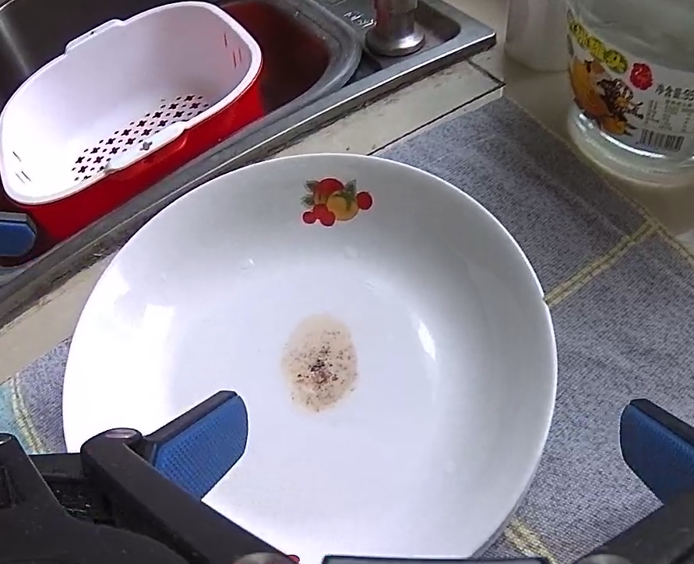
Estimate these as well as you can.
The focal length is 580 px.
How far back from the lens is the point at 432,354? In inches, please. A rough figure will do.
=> 9 inches
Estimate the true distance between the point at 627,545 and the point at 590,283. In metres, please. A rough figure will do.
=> 0.21 metres
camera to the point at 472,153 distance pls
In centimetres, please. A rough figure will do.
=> 30 centimetres
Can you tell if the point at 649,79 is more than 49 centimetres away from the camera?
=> no
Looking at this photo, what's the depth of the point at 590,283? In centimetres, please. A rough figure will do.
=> 25 centimetres
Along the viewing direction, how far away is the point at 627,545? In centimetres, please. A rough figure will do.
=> 6 centimetres
